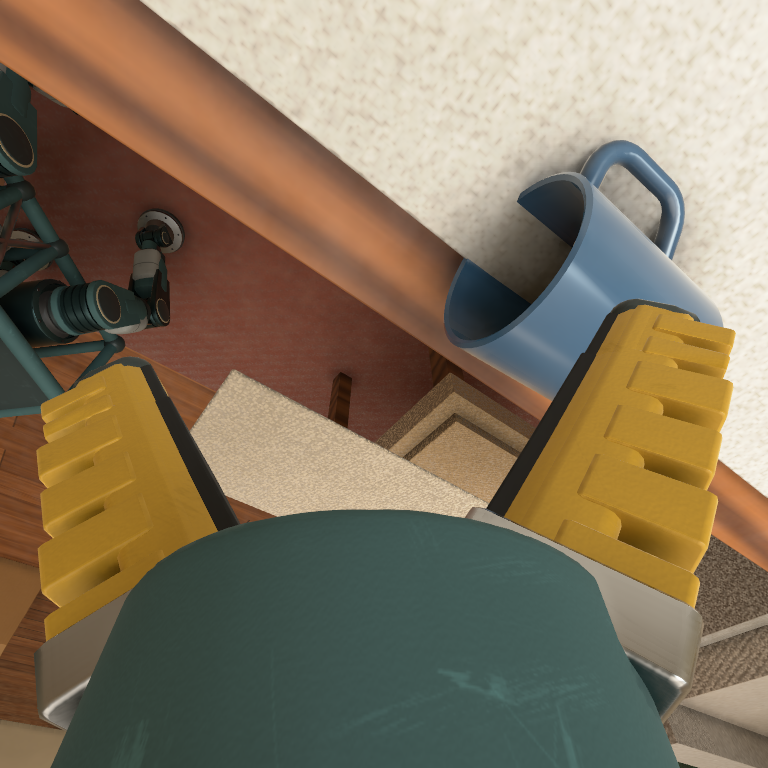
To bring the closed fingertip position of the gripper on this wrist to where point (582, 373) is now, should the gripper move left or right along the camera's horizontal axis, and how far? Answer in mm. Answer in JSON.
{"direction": "right", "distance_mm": 40}

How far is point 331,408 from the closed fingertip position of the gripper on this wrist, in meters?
1.067

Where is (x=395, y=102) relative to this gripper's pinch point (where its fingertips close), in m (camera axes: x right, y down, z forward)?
(0.007, -0.124, 0.083)

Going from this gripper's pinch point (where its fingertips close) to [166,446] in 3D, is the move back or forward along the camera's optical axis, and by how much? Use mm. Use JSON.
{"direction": "back", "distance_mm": 33}

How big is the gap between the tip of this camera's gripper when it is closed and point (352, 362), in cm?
113.2

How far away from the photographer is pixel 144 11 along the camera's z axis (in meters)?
0.188

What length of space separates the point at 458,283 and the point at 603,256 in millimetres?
86

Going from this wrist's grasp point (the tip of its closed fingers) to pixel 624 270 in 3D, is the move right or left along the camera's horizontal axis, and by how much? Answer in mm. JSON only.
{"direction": "right", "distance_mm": 96}

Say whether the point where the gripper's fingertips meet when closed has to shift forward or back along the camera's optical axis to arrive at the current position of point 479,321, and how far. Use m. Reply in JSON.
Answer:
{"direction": "forward", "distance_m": 0.131}

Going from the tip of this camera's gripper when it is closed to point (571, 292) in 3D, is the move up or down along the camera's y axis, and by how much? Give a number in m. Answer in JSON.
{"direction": "up", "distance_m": 0.034}

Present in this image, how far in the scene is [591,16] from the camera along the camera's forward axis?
0.183 meters

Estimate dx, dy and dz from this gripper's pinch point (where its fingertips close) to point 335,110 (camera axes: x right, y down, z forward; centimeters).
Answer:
(-2.0, -12.2, 8.5)

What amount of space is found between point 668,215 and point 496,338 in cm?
12.4

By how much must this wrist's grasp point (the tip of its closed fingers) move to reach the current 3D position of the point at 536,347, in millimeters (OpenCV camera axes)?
(65, -14, 70)

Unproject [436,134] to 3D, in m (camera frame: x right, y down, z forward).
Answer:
(0.024, -0.115, 0.209)

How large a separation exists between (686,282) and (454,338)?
0.105 m

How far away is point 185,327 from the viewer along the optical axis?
1.175m

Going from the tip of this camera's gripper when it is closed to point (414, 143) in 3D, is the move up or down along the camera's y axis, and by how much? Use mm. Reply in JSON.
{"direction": "up", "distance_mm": 111}

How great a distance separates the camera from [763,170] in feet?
0.718

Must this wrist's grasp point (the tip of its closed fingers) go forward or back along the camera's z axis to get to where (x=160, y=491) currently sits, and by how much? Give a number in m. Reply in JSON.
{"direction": "back", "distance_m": 0.043}
